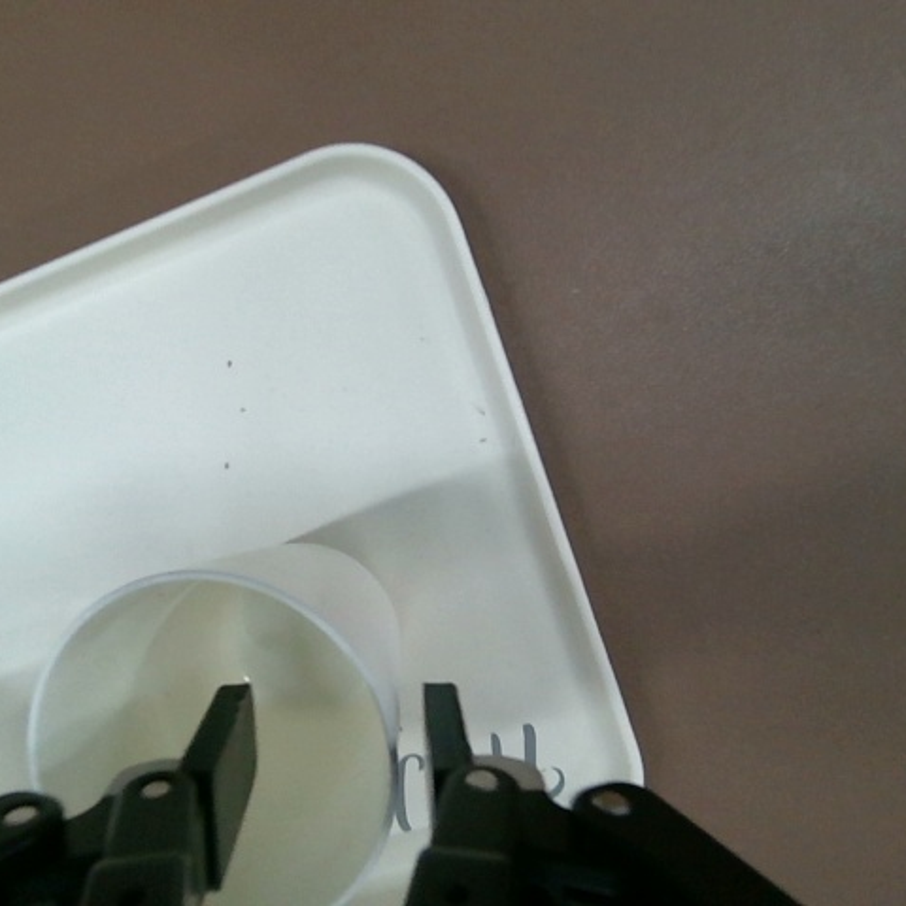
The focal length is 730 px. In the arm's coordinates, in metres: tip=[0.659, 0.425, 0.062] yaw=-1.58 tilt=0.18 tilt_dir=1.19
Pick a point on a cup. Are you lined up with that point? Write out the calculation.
Cup: pixel (310, 820)
Going straight down, the gripper lands at: (381, 638)
Error right in the image: about -0.008 m
Error up in the image: about -0.026 m
Image right, in the arm's axes = (cos(yaw), sin(yaw)) = (cos(-1.58), sin(-1.58)) = (-0.009, -1.000)
Image up, in the arm's axes = (-sin(yaw), cos(yaw)) = (1.000, -0.009)
Move = error right * image right + error up * image up = -0.008 * (-0.009, -1.000) + (-0.026) * (1.000, -0.009) = (-0.026, 0.008) m
Target = tip + move = (0.659, 0.425) + (-0.026, 0.008) = (0.633, 0.433) m
Distance to move = sqrt((-0.026)^2 + 0.008^2) = 0.027 m
Lined up (within 0.02 m)? 0.027 >= 0.02, so no
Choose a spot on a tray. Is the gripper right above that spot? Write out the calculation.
Tray: pixel (268, 367)
Going straight down, the gripper lands at: (381, 638)
Error right in the image: about -0.033 m
Error up in the image: about 0.084 m
Image right, in the arm's axes = (cos(yaw), sin(yaw)) = (cos(-1.58), sin(-1.58)) = (-0.009, -1.000)
Image up, in the arm's axes = (-sin(yaw), cos(yaw)) = (1.000, -0.009)
Move = error right * image right + error up * image up = -0.033 * (-0.009, -1.000) + 0.084 * (1.000, -0.009) = (0.084, 0.032) m
Target = tip + move = (0.659, 0.425) + (0.084, 0.032) = (0.743, 0.457) m
Distance to move = sqrt(0.084^2 + 0.032^2) = 0.090 m
Lined up (within 0.02 m)? 0.090 >= 0.02, so no
